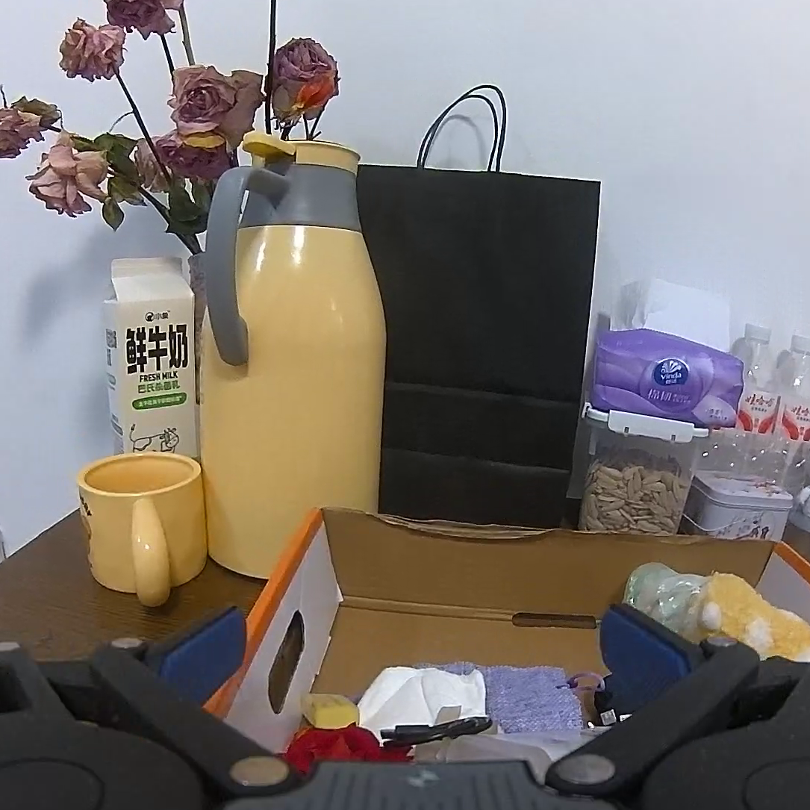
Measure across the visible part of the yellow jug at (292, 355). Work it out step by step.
True size ≈ 12.9 cm
Edges: (202, 353), (385, 358)
Size in the image = √((385 - 202)² + (358 - 353)²) = 183 px
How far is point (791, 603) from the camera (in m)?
0.308
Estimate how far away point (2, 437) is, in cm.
65.5
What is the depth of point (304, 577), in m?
0.293
